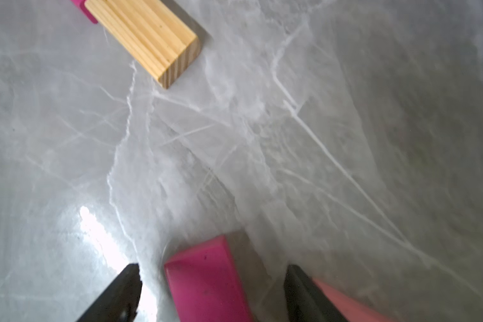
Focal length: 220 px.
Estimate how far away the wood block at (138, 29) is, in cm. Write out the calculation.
True span: about 2.9 cm
Edges: (123, 46), (163, 4)
Apparent span = sqrt((163 - 123)^2 + (46 - 4)^2) = 58 px
Depth = focal length * true span / apparent span = 220 * 2.9 / 58 = 11.0 cm
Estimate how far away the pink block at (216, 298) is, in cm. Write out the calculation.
True span: about 3.0 cm
Edges: (177, 311), (242, 290)
Apparent span = sqrt((242 - 177)^2 + (311 - 290)^2) = 68 px
Depth = focal length * true span / apparent span = 220 * 3.0 / 68 = 9.7 cm
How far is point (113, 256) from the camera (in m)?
0.11
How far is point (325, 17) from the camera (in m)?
0.12
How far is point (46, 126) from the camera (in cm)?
12.5
